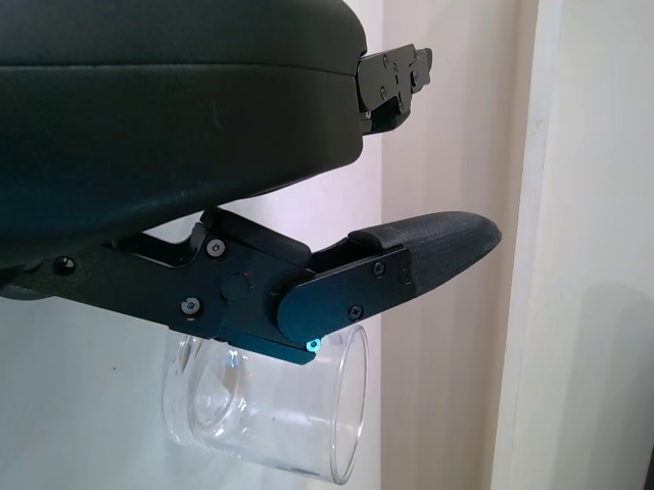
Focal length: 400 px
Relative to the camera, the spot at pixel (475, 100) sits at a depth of 0.509 meters.
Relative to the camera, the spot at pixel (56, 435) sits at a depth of 0.130 meters.
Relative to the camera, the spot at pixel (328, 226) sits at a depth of 0.360 meters.
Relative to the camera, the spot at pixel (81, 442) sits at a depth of 0.139 meters.
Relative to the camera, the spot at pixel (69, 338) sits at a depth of 0.132 meters.
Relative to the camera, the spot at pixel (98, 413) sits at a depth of 0.144 meters.
